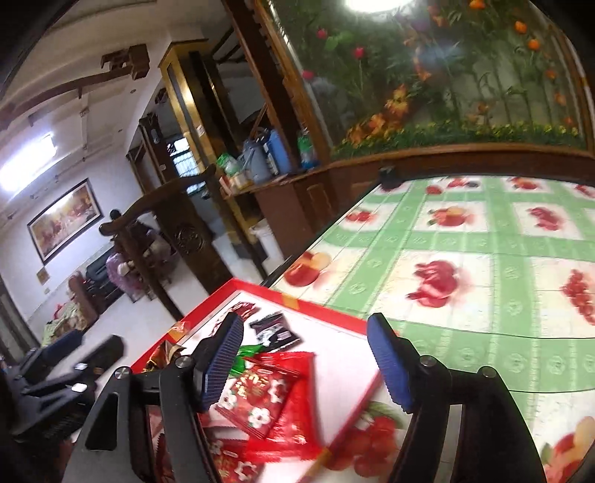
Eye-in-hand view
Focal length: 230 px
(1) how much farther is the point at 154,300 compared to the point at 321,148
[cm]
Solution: Around 111.5 centimeters deeper.
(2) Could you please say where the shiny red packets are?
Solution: The shiny red packets are in the white tray with the red rim.
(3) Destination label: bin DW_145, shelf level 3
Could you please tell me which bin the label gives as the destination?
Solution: DW_145
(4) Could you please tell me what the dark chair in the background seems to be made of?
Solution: Wood
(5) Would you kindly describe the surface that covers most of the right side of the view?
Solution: A table with a green and white fruit-patterned cloth
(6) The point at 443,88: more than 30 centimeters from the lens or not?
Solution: yes
